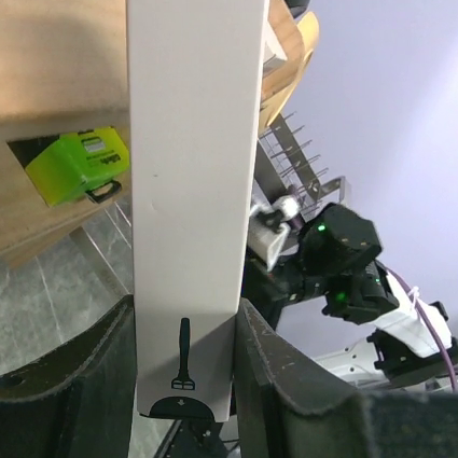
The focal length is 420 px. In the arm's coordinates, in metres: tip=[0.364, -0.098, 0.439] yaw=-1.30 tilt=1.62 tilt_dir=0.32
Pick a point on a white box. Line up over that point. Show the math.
White box: pixel (193, 45)
Spot straight below the gripper: (188, 306)
Error right in the picture ≈ -0.062 m
Error up in the picture ≈ 0.013 m
Picture right, in the arm's axes = (cos(yaw), sin(yaw)) = (cos(-1.30), sin(-1.30)) = (0.267, -0.964)
Picture up, in the arm's axes = (-sin(yaw), cos(yaw)) = (0.964, 0.267)
Move = error right × picture right + error up × picture up = -0.062 × (0.267, -0.964) + 0.013 × (0.964, 0.267) = (-0.004, 0.063) m
Target = tip + move = (0.364, -0.098) + (-0.004, 0.063) = (0.360, -0.035) m
Length of the move = √((-0.004)² + 0.063²) = 0.063 m
Already lined up (within 0.02 m)? 0.063 ≥ 0.02, so no
